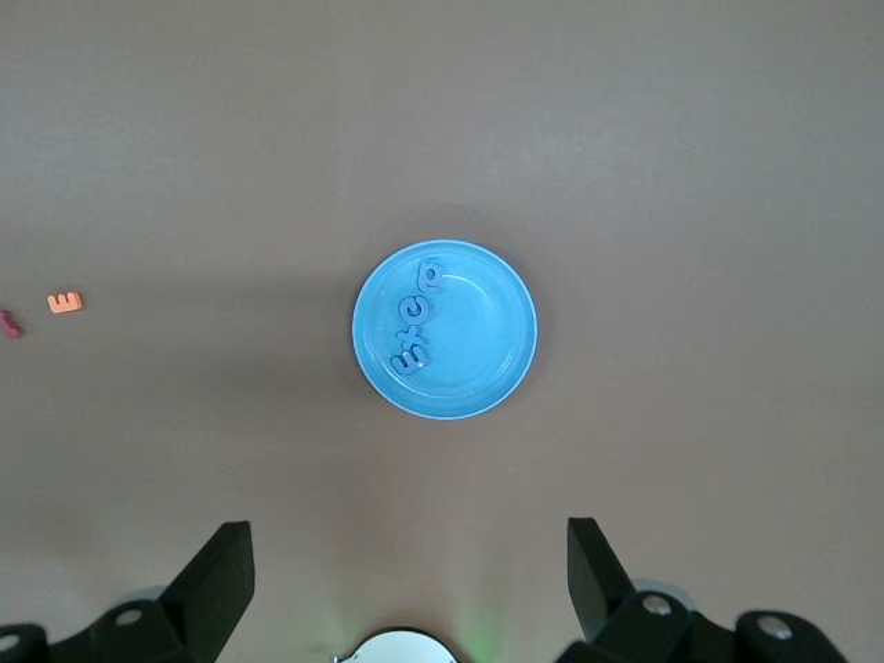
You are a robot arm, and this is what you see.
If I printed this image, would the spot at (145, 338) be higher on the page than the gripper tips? yes
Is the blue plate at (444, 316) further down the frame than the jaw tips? no
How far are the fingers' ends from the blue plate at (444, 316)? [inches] 17.0
